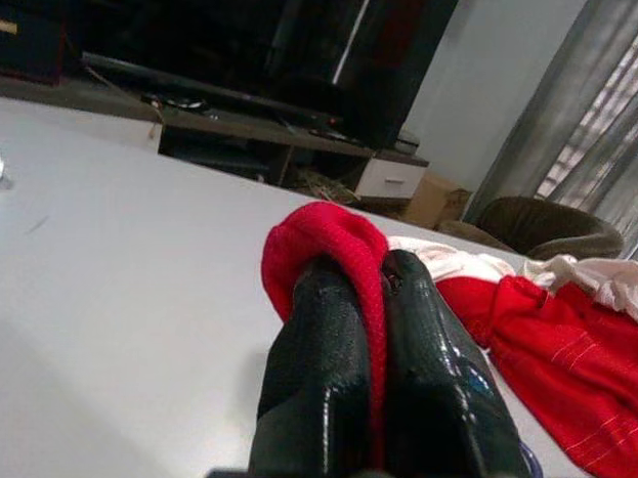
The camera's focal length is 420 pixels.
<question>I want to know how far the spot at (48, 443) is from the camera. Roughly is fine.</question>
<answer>~20 cm</answer>
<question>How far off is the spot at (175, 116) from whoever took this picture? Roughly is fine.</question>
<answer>~121 cm</answer>
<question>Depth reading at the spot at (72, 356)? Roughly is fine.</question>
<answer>~25 cm</answer>
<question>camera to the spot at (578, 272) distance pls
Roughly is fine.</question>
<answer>~52 cm</answer>
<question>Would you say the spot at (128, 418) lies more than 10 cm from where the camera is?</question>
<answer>Yes</answer>
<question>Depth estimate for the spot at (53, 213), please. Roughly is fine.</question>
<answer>~39 cm</answer>
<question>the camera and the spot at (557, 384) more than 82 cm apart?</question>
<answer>No</answer>
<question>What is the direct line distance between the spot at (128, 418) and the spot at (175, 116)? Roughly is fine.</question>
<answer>~113 cm</answer>
